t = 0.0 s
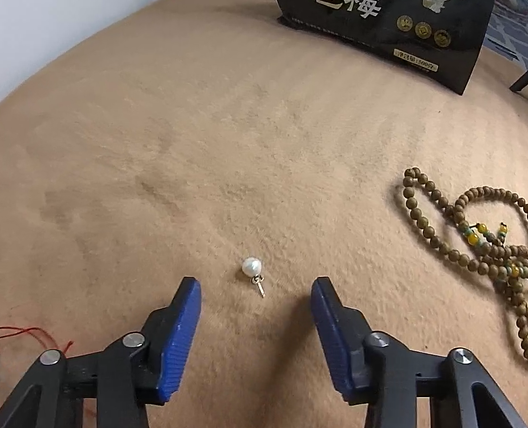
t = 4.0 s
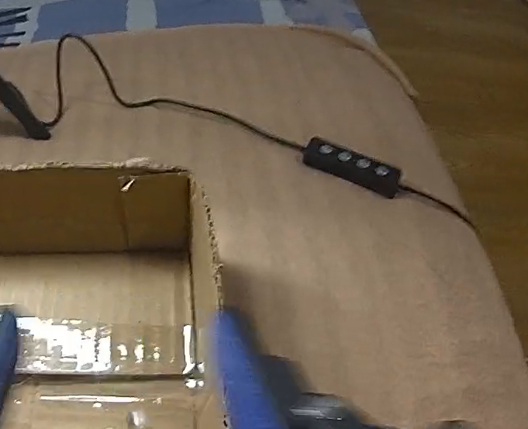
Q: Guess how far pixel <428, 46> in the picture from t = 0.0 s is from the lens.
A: 21.1 centimeters
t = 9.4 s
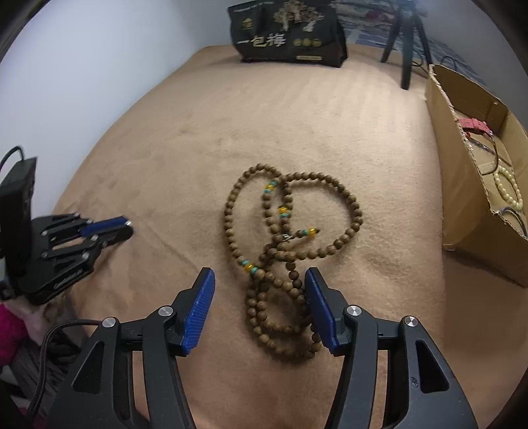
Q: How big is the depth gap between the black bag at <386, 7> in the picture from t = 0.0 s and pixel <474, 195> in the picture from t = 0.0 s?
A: 6.4 centimeters
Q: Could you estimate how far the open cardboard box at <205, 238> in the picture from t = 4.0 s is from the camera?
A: 20.9 centimeters
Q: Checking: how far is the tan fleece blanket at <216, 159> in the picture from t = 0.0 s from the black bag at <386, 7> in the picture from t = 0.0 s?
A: 22.6 centimeters
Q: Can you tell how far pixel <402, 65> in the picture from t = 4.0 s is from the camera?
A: 112.3 centimeters
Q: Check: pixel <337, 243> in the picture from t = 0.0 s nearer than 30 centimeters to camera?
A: yep
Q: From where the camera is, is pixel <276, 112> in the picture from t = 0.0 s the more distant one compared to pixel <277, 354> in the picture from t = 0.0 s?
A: yep
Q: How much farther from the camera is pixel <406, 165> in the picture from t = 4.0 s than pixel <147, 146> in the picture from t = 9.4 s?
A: 7.8 centimeters
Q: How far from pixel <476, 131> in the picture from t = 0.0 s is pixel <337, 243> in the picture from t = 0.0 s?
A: 17.2 centimeters
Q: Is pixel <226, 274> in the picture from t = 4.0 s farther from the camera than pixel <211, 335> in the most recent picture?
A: yep
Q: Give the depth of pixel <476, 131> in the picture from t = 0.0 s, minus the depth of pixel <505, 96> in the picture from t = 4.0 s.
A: -89.4 centimeters
